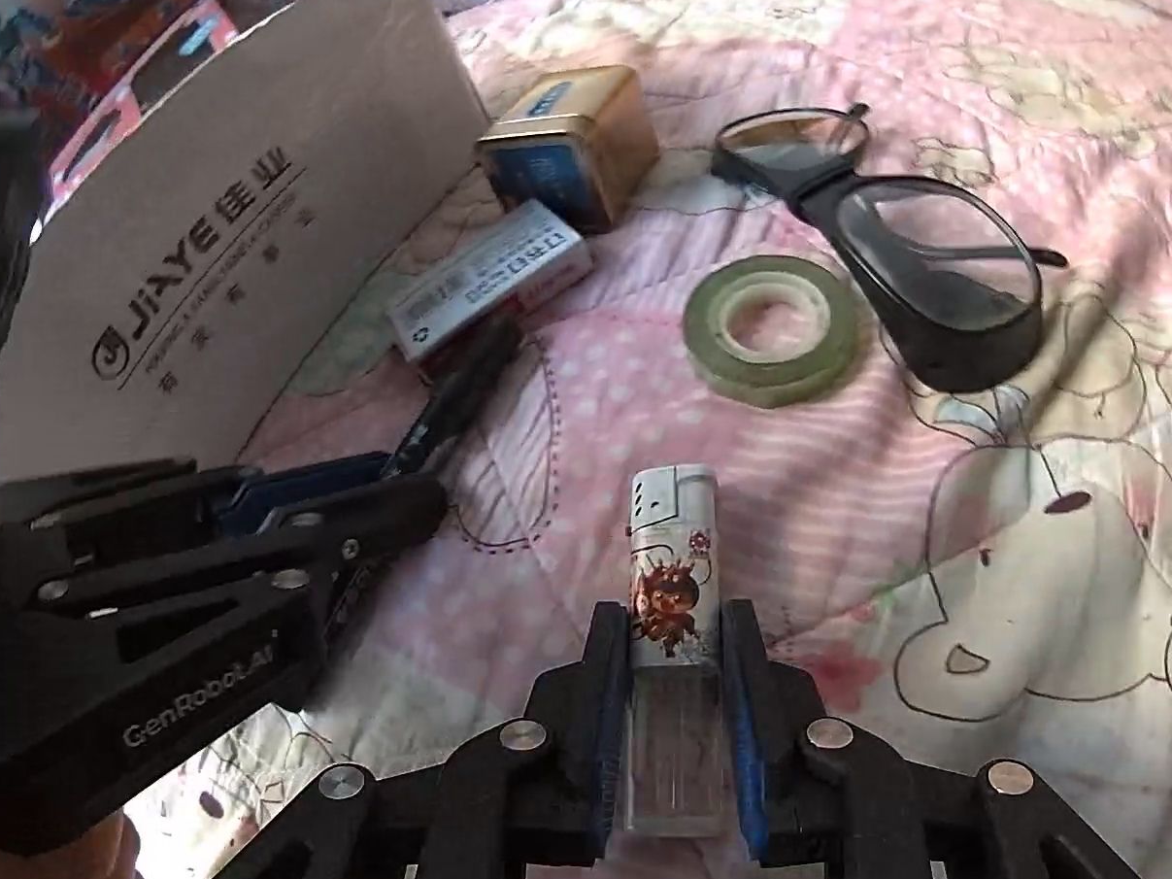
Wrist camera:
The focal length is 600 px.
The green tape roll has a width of 4.8 cm.
